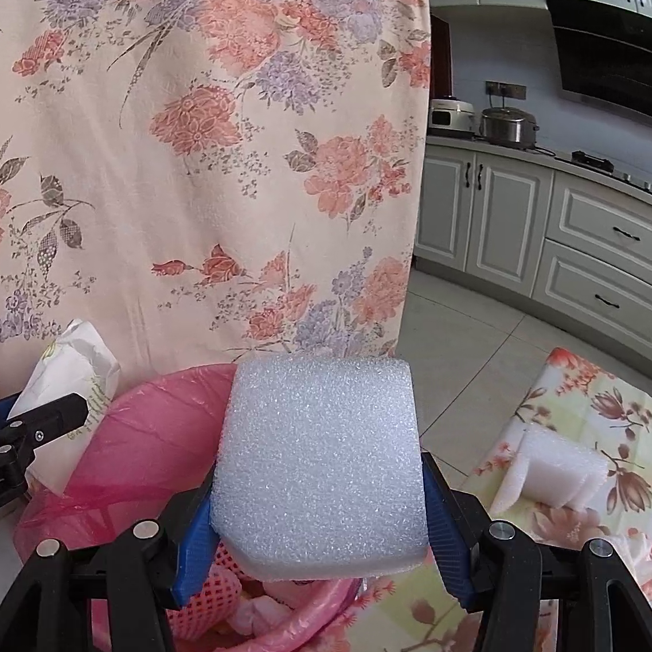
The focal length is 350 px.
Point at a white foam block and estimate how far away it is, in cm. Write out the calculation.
Pixel: (317, 491)
Opposite edges: (215, 473), (420, 461)
Apparent span = √((420 − 215)² + (473 − 461)²) = 205 px
True span ≈ 5.7 cm
Depth = focal length × true span / apparent span = 350 × 5.7 / 205 = 9.7 cm
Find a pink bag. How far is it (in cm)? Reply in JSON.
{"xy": [155, 444], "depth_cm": 30.4}
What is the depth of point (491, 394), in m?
1.170
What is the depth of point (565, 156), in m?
1.160
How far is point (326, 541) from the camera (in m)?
0.081
